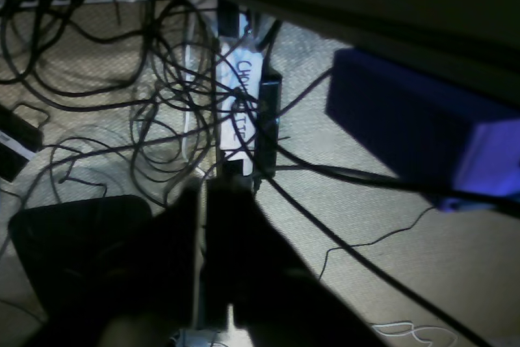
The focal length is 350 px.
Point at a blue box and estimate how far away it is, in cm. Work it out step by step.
Pixel: (444, 135)
Opposite edges: (453, 187), (486, 97)
Size in the image = √((486 − 453)² + (187 − 97)²) = 96 px
Real size ≈ 3.6 cm
Depth = focal length × real size / size in the image = 350 × 3.6 / 96 = 13.1 cm
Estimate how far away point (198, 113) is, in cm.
68.3
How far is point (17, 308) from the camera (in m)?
0.895
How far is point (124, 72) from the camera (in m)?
0.628
